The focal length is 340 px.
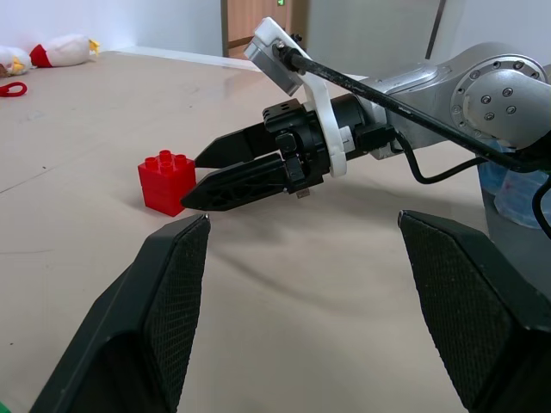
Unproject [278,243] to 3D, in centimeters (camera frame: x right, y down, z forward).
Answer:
(0.2, 2.6, 24.5)

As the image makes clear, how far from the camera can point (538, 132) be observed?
8.93 inches

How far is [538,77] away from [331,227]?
17.0 centimetres

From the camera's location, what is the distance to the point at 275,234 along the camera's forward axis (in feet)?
0.83

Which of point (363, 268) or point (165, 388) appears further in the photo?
point (363, 268)

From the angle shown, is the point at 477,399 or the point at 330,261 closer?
the point at 477,399

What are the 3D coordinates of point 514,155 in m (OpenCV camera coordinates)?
(0.174, -0.038, 0.244)

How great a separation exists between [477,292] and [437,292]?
15 millimetres

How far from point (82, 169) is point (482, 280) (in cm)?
35.5

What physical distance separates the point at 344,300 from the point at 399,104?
118mm

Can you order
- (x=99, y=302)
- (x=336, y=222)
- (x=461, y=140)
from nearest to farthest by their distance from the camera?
(x=99, y=302), (x=461, y=140), (x=336, y=222)

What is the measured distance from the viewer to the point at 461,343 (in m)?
0.07

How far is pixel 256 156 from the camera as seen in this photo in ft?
0.92

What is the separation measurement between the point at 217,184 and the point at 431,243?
0.18 m

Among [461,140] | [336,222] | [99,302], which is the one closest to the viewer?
[99,302]

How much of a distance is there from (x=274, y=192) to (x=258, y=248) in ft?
0.14

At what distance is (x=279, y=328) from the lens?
18.6 centimetres

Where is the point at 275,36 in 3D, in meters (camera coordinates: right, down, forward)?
(0.000, -0.104, 0.204)

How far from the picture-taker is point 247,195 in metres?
0.24

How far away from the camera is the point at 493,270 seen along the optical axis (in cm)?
6.5

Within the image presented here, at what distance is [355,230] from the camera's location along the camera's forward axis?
26.4 cm

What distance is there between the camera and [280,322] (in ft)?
0.62

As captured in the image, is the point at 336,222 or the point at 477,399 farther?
the point at 336,222
